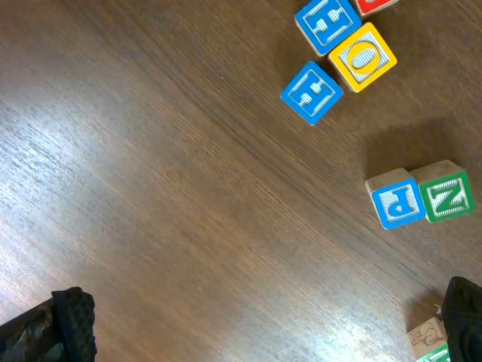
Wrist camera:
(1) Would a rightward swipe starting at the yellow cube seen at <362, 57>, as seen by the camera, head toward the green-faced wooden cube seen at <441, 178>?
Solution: yes
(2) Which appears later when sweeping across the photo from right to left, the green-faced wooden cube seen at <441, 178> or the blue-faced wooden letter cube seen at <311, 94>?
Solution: the blue-faced wooden letter cube
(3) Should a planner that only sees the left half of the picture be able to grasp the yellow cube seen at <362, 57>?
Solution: no
